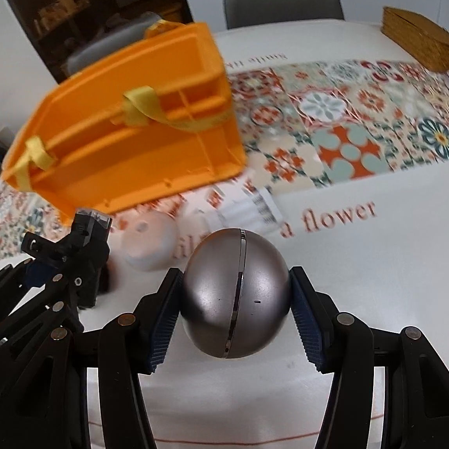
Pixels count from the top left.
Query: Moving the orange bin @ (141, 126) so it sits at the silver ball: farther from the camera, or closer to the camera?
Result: Closer.
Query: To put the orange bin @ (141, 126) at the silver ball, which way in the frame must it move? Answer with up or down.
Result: Down.
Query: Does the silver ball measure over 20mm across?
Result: Yes.
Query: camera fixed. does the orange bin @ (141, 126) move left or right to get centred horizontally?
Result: Right.
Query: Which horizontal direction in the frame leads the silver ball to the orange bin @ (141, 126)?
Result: Left.
